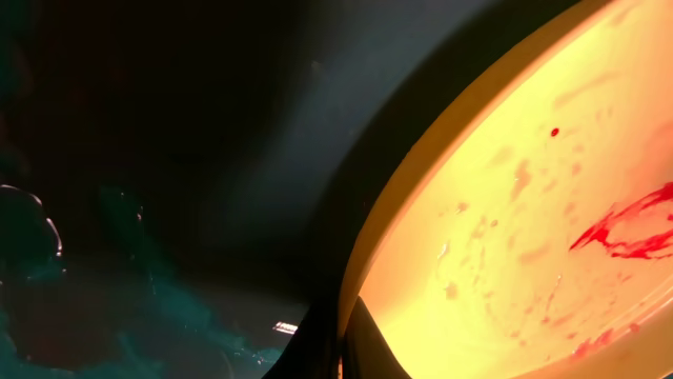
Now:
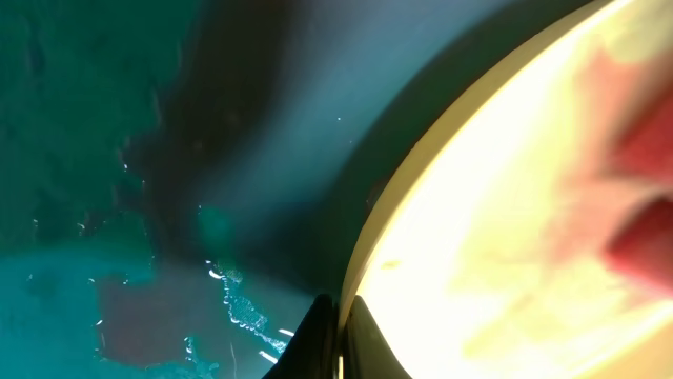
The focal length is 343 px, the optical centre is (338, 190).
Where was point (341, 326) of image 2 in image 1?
on the gripper
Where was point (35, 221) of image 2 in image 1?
out of view
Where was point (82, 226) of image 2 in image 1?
out of view
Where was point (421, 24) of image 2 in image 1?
out of view
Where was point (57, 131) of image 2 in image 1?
out of view
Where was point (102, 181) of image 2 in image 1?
out of view
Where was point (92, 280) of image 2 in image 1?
out of view
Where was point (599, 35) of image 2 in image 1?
out of view
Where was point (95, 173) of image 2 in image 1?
out of view
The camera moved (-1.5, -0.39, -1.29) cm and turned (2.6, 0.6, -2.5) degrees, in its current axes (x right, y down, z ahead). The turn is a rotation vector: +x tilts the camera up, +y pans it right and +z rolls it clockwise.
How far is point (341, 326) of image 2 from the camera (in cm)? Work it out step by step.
Same point in image 1: it moves with the camera, so can't triangulate
Depth by eye ≈ 8.0 cm
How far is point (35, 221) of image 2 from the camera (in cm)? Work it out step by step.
Same point in image 1: out of view, so can't triangulate
Depth by eye ≈ 6.9 cm
